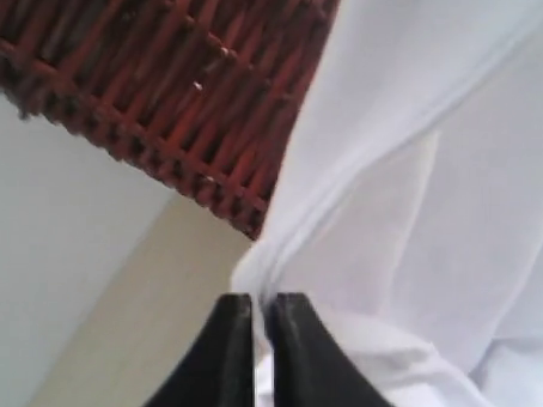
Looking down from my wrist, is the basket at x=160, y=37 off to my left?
yes
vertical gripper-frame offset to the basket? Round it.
4 cm up
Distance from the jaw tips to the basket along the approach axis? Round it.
16 cm
